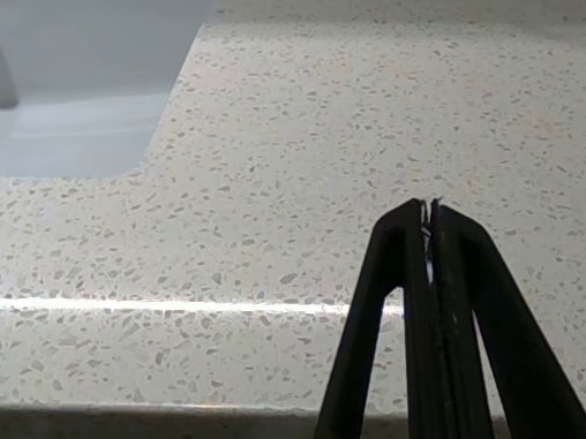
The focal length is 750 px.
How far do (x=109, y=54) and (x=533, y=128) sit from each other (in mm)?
356

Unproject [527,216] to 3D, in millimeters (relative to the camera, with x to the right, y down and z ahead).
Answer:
(89, -1, 275)

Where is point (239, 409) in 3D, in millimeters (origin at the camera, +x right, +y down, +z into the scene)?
(-16, 58, 225)

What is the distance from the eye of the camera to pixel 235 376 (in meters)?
0.232

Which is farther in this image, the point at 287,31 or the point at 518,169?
the point at 287,31

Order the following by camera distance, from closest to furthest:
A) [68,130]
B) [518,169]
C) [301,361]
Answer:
[301,361], [518,169], [68,130]

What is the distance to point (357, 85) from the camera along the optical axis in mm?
350

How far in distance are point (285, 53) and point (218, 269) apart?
0.152 m

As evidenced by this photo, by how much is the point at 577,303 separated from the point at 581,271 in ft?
0.050

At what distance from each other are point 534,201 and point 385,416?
11.6 cm

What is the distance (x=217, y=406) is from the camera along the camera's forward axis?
226 mm

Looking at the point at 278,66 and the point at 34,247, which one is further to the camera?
the point at 278,66

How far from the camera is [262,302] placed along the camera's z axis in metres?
0.252

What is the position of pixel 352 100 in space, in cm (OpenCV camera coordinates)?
(2.8, -5.4, 34.0)

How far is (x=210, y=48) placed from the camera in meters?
0.391

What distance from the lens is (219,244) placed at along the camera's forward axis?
274 millimetres

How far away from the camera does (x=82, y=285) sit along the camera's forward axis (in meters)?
0.266

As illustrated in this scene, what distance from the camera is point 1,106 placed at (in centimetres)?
59.9

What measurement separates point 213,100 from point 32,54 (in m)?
0.286

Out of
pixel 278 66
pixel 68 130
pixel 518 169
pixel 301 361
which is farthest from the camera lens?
pixel 68 130

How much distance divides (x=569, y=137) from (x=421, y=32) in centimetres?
10.8

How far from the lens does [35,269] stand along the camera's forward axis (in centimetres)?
27.4

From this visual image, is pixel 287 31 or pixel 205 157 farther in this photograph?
pixel 287 31
